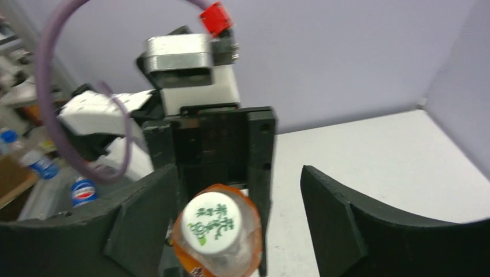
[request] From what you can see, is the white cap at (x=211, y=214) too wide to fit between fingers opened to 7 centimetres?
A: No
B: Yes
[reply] A
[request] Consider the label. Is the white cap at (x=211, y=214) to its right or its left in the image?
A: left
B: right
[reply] B
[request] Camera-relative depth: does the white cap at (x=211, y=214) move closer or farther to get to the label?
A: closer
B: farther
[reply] B
